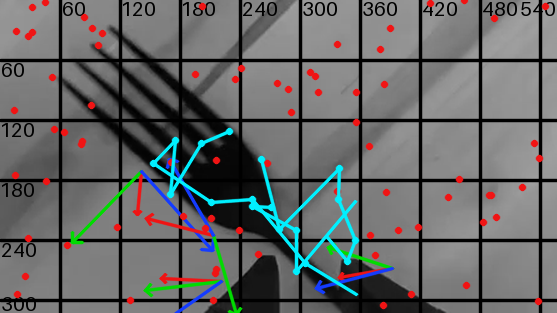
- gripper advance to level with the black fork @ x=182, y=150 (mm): 14
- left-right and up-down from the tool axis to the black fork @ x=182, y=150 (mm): left 35, up 31
